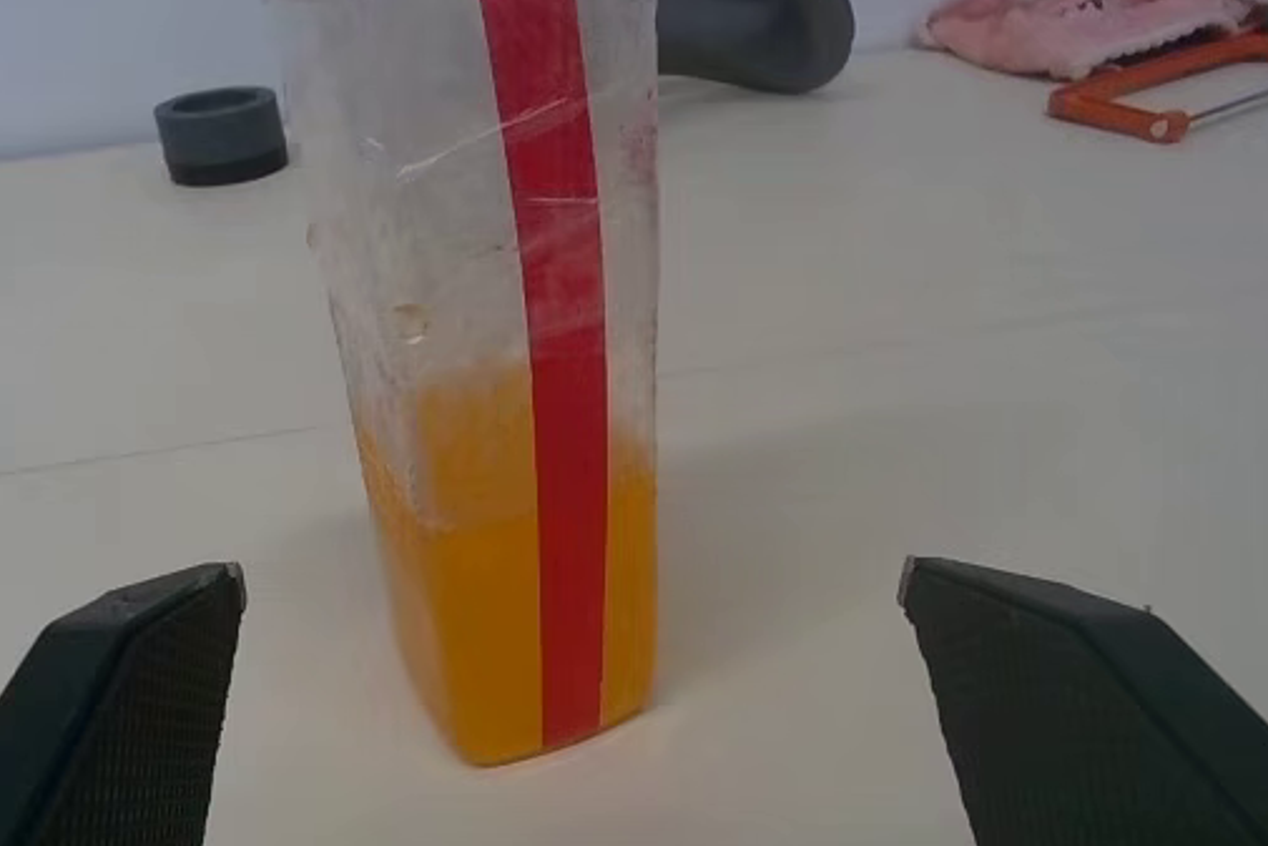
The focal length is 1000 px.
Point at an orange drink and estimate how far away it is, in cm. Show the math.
Location: (503, 583)
Opposite edges: (335, 334), (657, 331)
Apparent size = √((657 - 335)² + (334 - 331)²) = 322 px
Real size ≈ 5.1 cm
Distance = focal length × real size / apparent size = 1000 × 5.1 / 322 = 15.8 cm
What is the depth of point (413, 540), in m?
0.163
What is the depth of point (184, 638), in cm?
8.5
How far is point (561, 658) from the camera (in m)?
0.175
